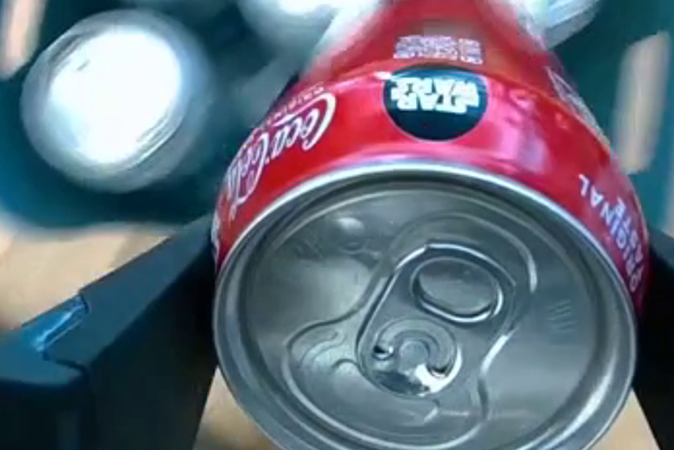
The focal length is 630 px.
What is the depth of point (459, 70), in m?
0.084
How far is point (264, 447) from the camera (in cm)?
33.8
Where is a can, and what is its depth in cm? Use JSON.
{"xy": [428, 229], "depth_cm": 7.9}
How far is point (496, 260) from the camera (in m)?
0.079
